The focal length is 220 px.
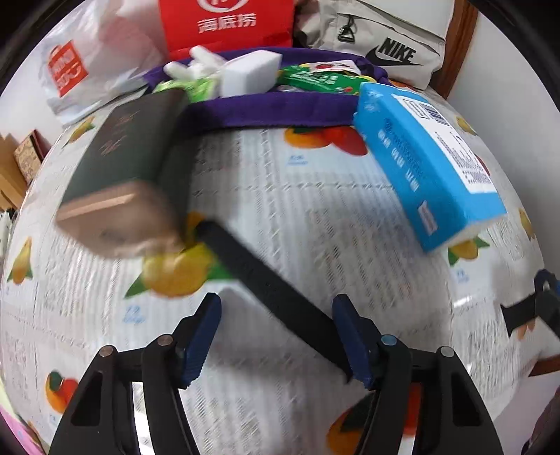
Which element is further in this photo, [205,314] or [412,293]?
[412,293]

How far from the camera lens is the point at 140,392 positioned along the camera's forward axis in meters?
0.091

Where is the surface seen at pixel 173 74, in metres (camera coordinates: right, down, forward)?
(-0.122, -0.199, 0.173)

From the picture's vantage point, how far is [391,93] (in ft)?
0.458

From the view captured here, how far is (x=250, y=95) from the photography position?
15.6cm

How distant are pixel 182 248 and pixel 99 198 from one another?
0.064 metres

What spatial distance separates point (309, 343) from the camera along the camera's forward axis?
11.2cm

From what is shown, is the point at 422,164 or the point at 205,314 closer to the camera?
the point at 205,314

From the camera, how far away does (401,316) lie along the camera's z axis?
11.9 centimetres

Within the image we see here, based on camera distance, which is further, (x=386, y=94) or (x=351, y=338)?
(x=386, y=94)

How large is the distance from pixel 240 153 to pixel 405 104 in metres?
0.156

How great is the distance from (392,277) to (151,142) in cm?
17.2

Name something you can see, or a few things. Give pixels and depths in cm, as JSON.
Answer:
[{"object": "black strap", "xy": [277, 294], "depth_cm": 12.3}]

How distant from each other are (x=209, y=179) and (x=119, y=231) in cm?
8.5

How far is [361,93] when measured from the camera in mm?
156

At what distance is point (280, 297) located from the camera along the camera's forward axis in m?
0.122

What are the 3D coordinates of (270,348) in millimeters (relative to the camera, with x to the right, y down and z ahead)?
(-3, 59, 111)

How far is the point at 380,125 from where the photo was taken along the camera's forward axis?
0.495ft
